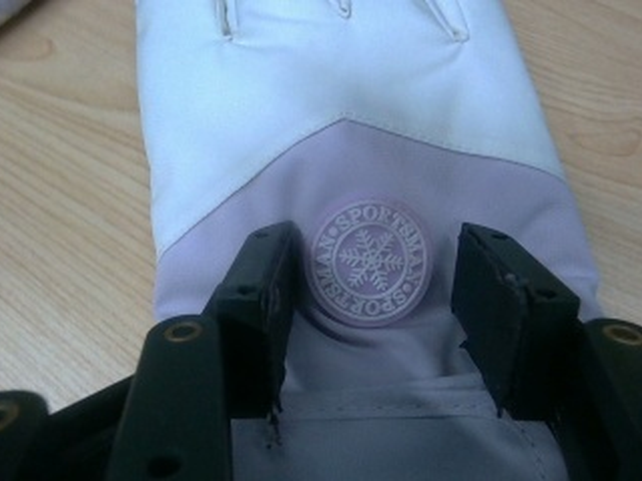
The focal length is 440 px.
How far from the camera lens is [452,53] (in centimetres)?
13.0

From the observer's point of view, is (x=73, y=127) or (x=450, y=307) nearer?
(x=450, y=307)

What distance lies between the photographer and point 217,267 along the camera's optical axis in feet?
0.341

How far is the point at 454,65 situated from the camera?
0.128m

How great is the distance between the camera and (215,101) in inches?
4.82

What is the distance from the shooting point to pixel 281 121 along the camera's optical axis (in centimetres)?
11.6

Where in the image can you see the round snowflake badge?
[370, 261]

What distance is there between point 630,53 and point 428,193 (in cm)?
10.0

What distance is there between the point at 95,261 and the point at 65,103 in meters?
0.064

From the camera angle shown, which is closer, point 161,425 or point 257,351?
point 161,425

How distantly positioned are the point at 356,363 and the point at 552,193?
0.218ft

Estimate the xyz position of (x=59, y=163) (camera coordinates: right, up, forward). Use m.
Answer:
(-0.087, 0.026, 0.146)

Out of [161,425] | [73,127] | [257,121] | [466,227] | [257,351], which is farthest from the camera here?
[73,127]

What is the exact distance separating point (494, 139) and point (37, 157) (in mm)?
145

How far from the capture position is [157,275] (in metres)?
0.110

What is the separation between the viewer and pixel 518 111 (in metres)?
0.121

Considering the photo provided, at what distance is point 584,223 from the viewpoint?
0.116 metres

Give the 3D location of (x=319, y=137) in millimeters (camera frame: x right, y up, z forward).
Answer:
(0, 27, 113)
